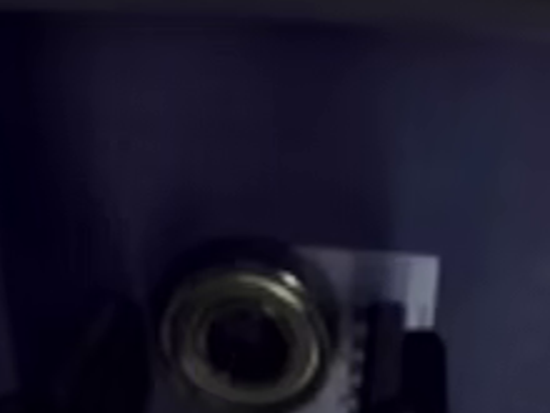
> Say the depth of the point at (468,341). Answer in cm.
18.4 cm
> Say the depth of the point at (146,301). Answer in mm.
190 mm
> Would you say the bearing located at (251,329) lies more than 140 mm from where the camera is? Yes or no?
yes
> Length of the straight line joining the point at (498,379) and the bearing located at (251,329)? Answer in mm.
51 mm
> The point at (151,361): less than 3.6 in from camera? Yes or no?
no
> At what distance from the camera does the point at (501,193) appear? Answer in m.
0.172 m
